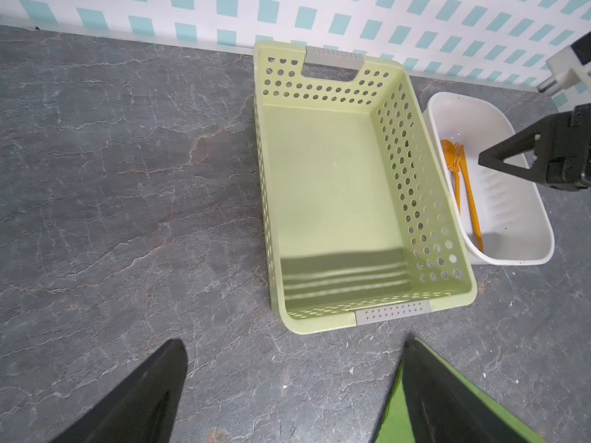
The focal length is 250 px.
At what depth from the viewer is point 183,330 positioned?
25.0 cm

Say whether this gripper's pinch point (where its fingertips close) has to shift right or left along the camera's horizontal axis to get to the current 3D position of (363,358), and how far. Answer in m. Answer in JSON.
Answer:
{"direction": "right", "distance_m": 0.080}

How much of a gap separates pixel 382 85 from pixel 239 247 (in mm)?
292

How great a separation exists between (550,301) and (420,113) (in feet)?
1.163

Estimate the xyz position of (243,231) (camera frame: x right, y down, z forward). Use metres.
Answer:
(-0.061, 0.011, 0.295)

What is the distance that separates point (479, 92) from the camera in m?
0.517

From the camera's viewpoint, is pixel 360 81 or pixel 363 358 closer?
pixel 363 358

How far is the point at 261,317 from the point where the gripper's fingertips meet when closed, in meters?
0.187

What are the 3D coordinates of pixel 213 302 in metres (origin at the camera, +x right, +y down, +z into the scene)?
(-0.087, 0.080, 0.264)

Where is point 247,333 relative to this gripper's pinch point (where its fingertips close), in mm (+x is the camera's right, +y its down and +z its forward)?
(-48, 62, 169)

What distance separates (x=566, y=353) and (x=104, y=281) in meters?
0.615

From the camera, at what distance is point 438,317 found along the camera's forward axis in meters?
0.332

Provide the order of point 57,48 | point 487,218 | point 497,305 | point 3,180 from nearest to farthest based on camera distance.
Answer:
point 3,180 < point 57,48 < point 497,305 < point 487,218

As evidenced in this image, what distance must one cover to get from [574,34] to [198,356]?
0.862 meters

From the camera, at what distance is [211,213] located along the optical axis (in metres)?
0.290

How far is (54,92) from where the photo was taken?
0.921 feet

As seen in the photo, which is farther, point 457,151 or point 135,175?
point 457,151

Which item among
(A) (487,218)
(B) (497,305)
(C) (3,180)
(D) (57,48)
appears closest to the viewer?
(C) (3,180)

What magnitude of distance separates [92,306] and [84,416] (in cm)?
22.7

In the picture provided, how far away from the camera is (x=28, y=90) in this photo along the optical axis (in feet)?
0.897

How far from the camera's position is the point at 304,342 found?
0.912 ft

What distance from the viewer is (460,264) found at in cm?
27.2

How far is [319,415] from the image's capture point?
0.857ft

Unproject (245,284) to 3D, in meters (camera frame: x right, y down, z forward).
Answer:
(-0.056, 0.065, 0.278)

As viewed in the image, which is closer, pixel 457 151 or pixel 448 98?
pixel 448 98

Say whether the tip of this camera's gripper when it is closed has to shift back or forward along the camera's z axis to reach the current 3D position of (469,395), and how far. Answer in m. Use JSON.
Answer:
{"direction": "back", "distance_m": 0.026}

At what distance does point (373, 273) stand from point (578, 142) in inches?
8.95
